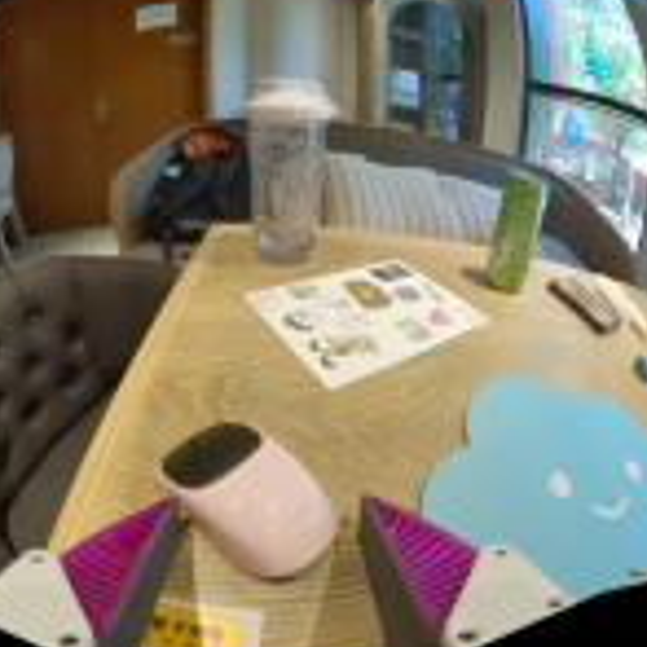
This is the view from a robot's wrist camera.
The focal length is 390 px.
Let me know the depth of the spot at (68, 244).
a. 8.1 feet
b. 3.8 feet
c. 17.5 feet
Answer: a. 8.1 feet
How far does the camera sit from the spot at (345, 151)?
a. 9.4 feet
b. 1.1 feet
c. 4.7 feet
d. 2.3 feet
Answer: c. 4.7 feet
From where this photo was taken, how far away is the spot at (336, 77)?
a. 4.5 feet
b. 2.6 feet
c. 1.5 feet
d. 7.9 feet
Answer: d. 7.9 feet
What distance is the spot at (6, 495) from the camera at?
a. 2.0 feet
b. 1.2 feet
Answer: b. 1.2 feet
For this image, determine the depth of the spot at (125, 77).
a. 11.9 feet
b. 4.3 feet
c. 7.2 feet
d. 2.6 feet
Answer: c. 7.2 feet
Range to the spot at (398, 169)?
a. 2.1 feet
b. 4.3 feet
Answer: b. 4.3 feet
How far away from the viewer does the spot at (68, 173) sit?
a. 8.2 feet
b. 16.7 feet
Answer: a. 8.2 feet
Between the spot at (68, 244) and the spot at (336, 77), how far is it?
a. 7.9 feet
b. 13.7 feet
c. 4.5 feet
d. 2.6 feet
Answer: a. 7.9 feet
